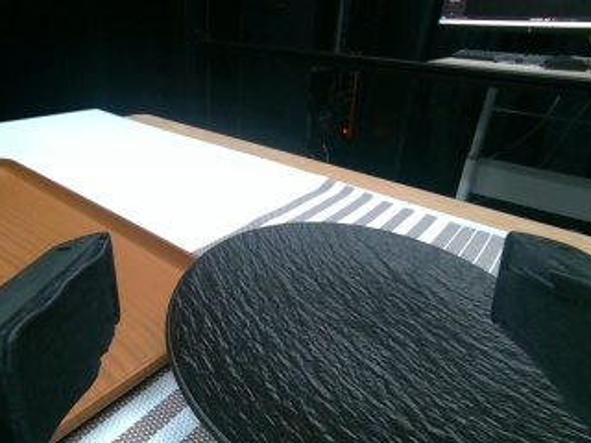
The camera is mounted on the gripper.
What's the z-distance of point 85,251 from the camera in centimetres? Number only.
8
Where along the depth axis is point 501,135, counting from the camera in centimetres? Number only.
166
Which is nearer to the camera, would you say: point 554,126 or point 584,21?
point 584,21
